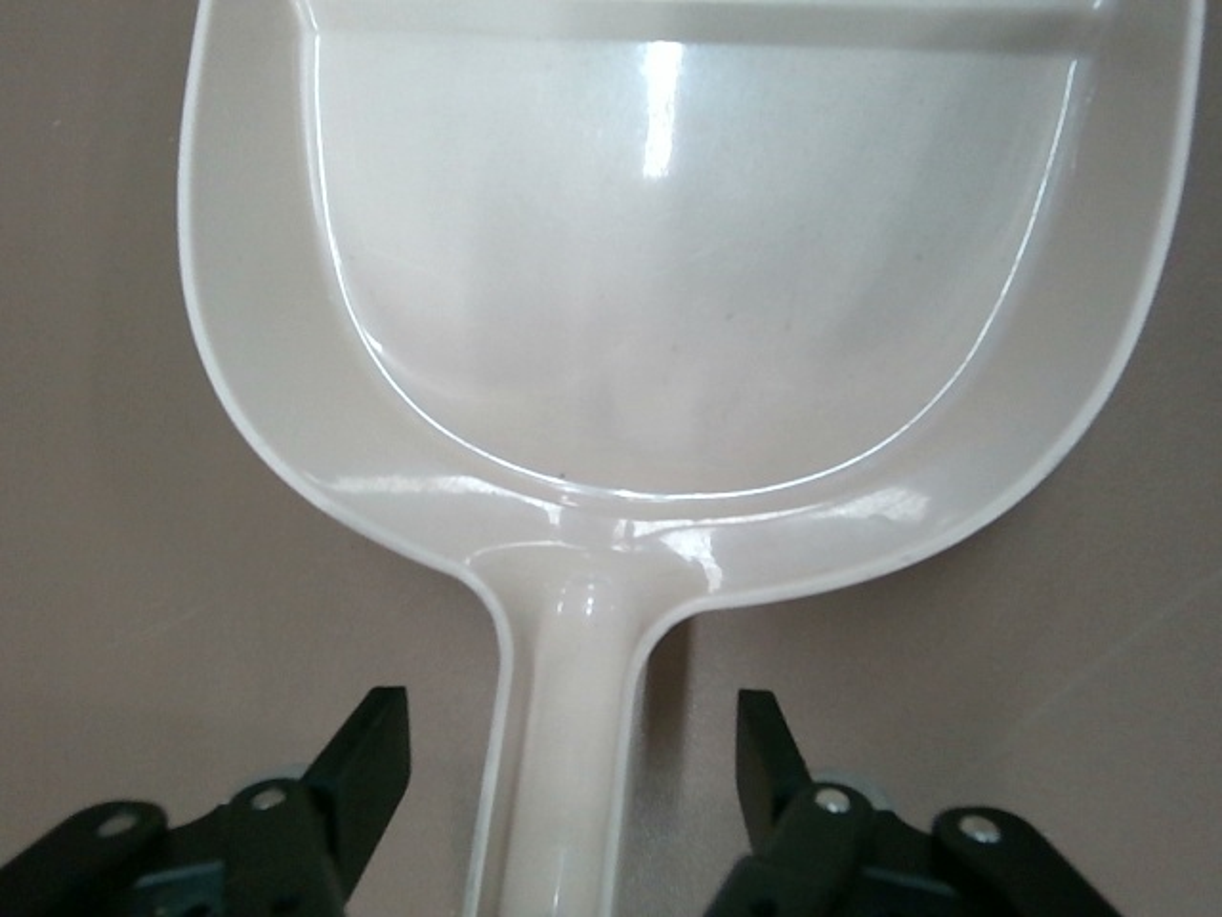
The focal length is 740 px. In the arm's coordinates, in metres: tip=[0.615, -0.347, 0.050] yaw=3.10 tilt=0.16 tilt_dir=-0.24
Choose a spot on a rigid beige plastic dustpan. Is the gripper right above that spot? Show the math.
Rigid beige plastic dustpan: pixel (646, 314)
Where the gripper would land: (570, 746)
Offset right in the picture ≈ 0.013 m
Offset up in the picture ≈ 0.102 m
Picture right, in the arm's axes = (cos(yaw), sin(yaw)) = (cos(3.10), sin(3.10)) = (-0.999, 0.042)
Picture up, in the arm's axes = (-sin(yaw), cos(yaw)) = (-0.042, -0.999)
Move = offset right · picture right + offset up · picture up = 0.013 · (-0.999, 0.042) + 0.102 · (-0.042, -0.999) = (-0.017, -0.101) m
New position = tip + move = (0.615, -0.347) + (-0.017, -0.101) = (0.598, -0.448) m
Length of the move = √((-0.017)² + (-0.101)²) = 0.102 m
Lined up (within 0.02 m)? 0.102 ≥ 0.02, so no
